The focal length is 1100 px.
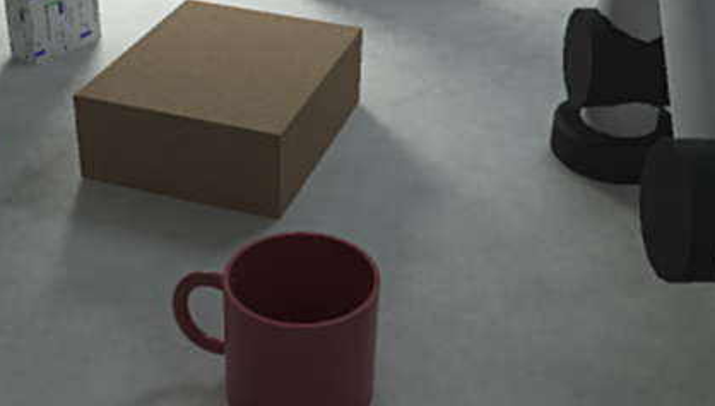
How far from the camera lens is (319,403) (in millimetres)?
642

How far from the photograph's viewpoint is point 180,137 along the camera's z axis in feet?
2.74

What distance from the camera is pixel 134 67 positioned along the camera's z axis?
0.89 m

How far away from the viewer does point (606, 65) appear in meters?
0.86

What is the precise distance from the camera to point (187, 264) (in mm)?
797

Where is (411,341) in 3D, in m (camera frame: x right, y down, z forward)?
(0.036, 0.091, 0.737)

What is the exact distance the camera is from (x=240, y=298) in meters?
0.68

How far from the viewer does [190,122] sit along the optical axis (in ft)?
2.71

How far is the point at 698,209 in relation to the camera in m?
0.59

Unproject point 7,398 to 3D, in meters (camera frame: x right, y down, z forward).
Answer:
(-0.213, 0.118, 0.678)

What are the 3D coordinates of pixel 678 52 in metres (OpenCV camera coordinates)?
(0.193, -0.091, 0.662)

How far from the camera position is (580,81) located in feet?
2.92
